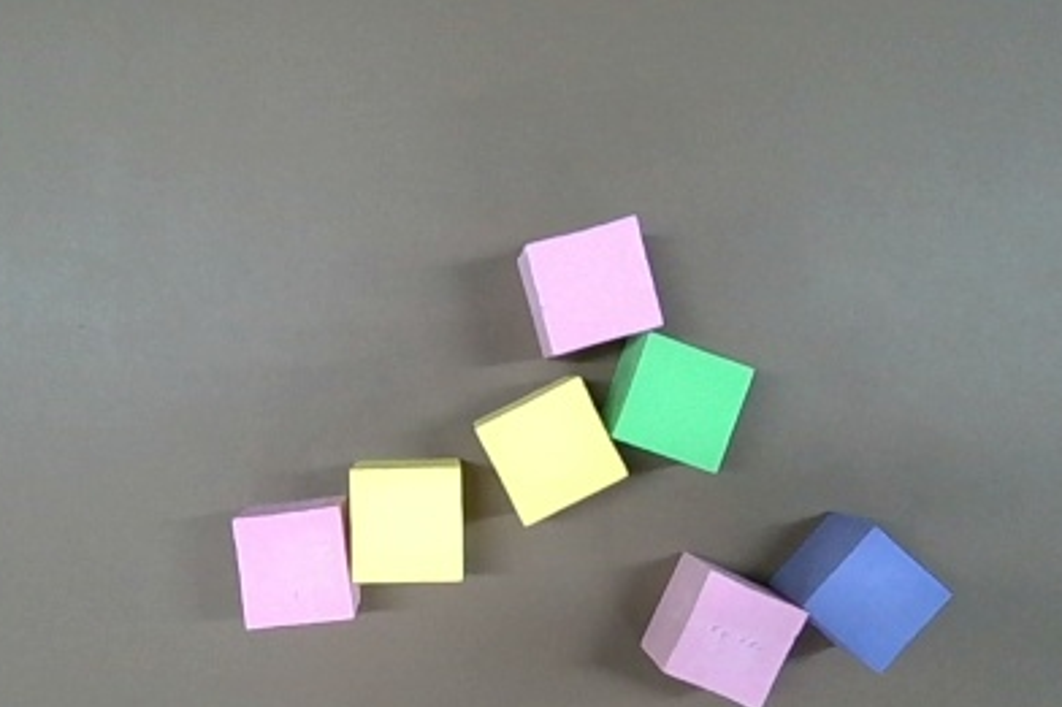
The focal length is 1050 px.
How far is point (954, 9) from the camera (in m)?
0.600
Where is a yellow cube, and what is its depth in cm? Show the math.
Position in the image: (548, 445)
Edges: (498, 475), (602, 423)
Size in pixels = sqrt((602 - 498)**2 + (475 - 423)**2) = 116 px
True size ~ 6.2 cm
Depth = focal length * true size / size in pixels = 1050 * 6.2 / 116 = 56.1 cm
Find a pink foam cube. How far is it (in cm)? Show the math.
Position in the image: (293, 570)
Edges: (289, 506), (303, 624)
Size in pixels = sqrt((303 - 289)**2 + (624 - 506)**2) = 119 px
True size ~ 6.5 cm
Depth = focal length * true size / size in pixels = 1050 * 6.5 / 119 = 57.4 cm
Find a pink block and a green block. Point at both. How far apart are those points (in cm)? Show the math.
Pink block: pixel (589, 277), depth ~ 55.2 cm
Green block: pixel (681, 394), depth ~ 56.0 cm
Difference across the image ~ 7.9 cm
Depth difference = 56.0 - 55.2 = 0.8 cm
Straight-line distance = sqrt(difference across the image**2 + depth difference**2) = sqrt(7.9**2 + 0.8**2) = 7.9 cm
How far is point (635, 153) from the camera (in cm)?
60.6
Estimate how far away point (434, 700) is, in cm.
63.7
